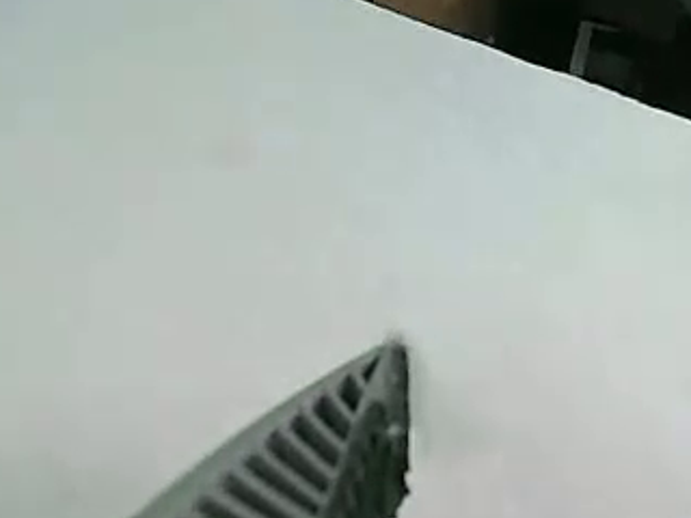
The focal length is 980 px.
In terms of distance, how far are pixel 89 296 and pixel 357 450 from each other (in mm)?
186

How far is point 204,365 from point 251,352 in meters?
0.013

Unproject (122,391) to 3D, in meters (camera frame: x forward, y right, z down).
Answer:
(0.263, -0.056, 0.033)

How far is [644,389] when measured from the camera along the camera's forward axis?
0.278m

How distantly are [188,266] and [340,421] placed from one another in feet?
0.616

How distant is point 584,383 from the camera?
27.7 centimetres

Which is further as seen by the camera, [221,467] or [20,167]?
[20,167]

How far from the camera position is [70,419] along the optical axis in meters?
0.255

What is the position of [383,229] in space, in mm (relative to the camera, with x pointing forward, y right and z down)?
(316, 12, -9)

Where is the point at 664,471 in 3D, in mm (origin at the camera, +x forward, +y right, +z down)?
(258, 84, 56)

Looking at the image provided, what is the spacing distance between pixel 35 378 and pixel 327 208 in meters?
0.104

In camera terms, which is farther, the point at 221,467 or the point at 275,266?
the point at 275,266

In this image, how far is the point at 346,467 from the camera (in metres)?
0.110

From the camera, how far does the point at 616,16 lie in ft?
4.774

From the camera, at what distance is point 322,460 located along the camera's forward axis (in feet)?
0.361

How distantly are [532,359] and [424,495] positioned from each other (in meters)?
0.057

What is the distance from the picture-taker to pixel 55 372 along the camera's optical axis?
26.4 centimetres

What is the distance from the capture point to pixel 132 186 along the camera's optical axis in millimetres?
323

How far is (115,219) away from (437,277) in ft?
0.329

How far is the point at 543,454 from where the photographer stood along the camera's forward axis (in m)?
0.258
